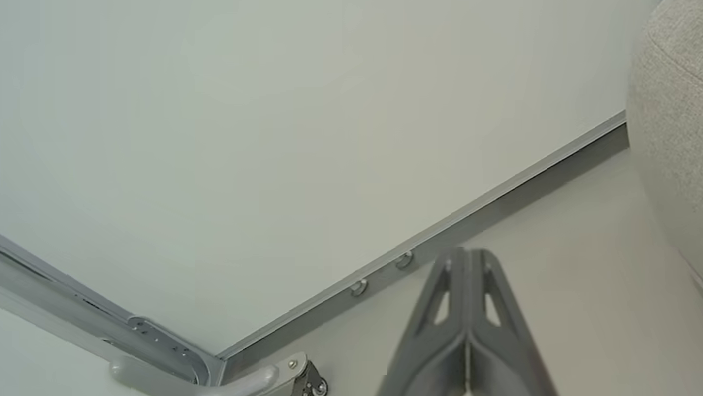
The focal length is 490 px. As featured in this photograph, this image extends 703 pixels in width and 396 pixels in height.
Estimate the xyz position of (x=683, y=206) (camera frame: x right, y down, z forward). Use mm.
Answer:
(227, 5, 300)

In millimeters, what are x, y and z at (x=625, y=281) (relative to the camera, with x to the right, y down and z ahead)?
(340, 104, 556)

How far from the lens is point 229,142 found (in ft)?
2.33

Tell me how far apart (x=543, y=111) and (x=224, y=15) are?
425 mm

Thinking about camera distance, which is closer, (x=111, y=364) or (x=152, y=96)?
(x=152, y=96)

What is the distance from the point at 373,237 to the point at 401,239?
0.149ft

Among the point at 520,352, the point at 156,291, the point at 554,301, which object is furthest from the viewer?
the point at 156,291

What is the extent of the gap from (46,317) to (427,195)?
558 mm

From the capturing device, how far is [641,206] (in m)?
0.61

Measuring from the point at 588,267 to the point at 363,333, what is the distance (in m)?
0.41

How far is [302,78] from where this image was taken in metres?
0.66

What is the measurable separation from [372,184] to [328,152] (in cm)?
8.1

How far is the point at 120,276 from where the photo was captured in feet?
2.79

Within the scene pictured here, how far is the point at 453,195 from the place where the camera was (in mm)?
746

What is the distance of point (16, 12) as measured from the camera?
2.041 feet

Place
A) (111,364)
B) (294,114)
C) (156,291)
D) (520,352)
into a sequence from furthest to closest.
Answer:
(156,291)
(111,364)
(294,114)
(520,352)

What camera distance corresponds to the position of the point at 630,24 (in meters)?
0.58

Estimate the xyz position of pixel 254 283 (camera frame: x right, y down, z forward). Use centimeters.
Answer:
(-15.7, 14.4, 85.6)

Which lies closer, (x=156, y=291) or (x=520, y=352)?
(x=520, y=352)

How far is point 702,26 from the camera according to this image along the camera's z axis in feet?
0.90

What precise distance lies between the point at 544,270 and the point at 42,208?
72.0 cm

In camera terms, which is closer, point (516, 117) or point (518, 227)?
point (516, 117)

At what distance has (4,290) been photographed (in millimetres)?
729
